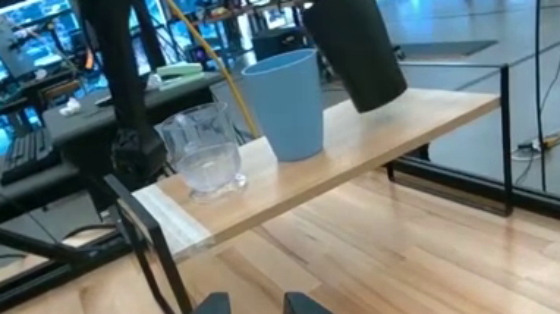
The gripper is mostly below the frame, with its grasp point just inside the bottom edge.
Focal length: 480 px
Teleop check — nudging the hand 9 inches forward, would it still be short of the blue cup at (286, 101)? True or false?
True.
How far should you strafe to line up with the blue cup at (286, 101), in inches?
2.3 inches to the right.
